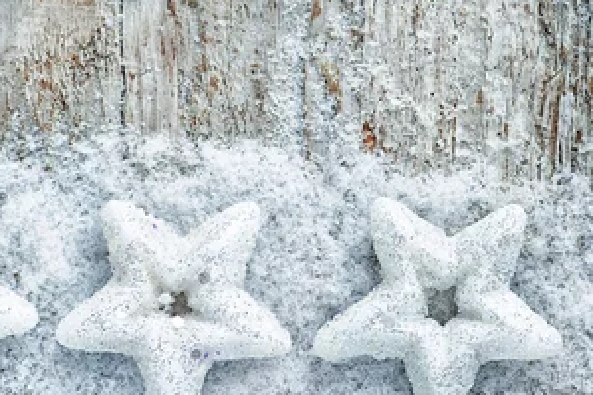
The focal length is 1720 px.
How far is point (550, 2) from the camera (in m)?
0.331
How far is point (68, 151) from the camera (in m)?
0.326
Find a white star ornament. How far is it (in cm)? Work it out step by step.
Pixel: (427, 332)
Edge pixels: (326, 360), (516, 261)
Size in the image = sqrt((516 - 326)^2 + (360 - 261)^2) = 214 px
Physical size ≈ 3.9 cm
Depth = focal length * physical size / size in the image = 1720 * 3.9 / 214 = 31.3 cm
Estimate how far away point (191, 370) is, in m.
0.310
